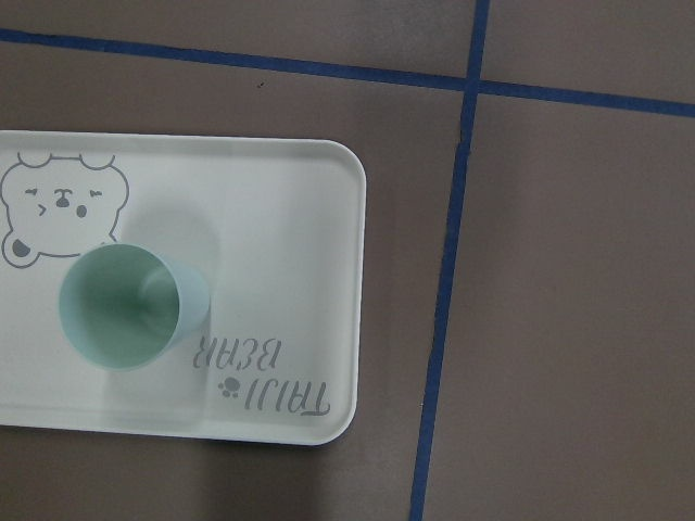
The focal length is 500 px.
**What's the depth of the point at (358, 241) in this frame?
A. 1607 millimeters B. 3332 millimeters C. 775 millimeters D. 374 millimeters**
D.

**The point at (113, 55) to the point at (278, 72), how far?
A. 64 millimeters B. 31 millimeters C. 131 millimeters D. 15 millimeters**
C.

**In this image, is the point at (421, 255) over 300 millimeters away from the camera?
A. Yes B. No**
A.

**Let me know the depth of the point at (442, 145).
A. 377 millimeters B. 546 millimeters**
A.

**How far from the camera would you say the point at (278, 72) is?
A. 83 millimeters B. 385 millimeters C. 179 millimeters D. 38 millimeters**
B.

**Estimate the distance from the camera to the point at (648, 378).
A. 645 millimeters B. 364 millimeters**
B.

